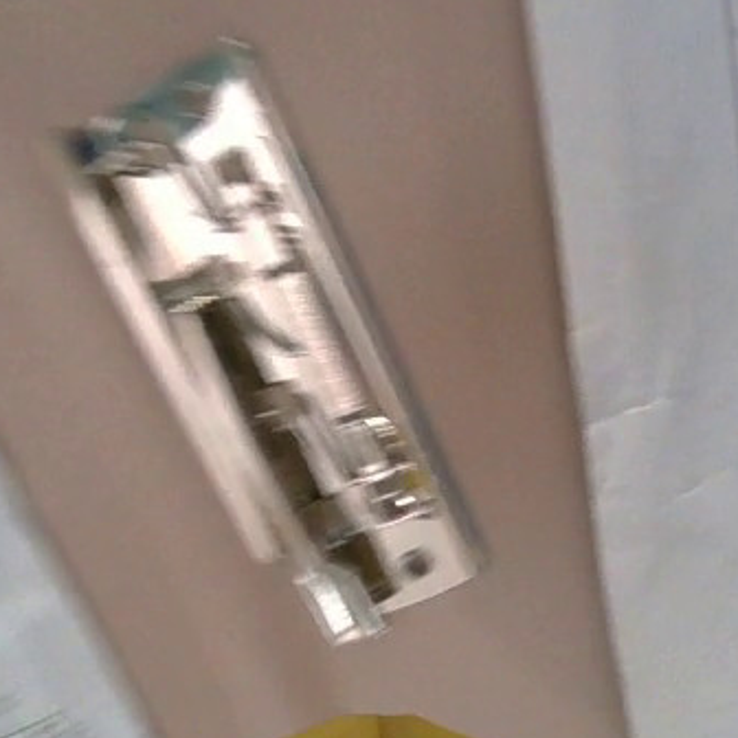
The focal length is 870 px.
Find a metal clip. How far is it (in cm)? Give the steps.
Location: (269, 343)
Edge pixels: (141, 92), (389, 616)
Apparent size = √((389 - 141)² + (616 - 92)²) = 580 px
Actual size ≈ 10.2 cm
Distance = focal length · actual size / apparent size = 870 · 10.2 / 580 = 15.3 cm
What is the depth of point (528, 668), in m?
0.163
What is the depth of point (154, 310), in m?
0.153
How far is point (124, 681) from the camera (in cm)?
17.5
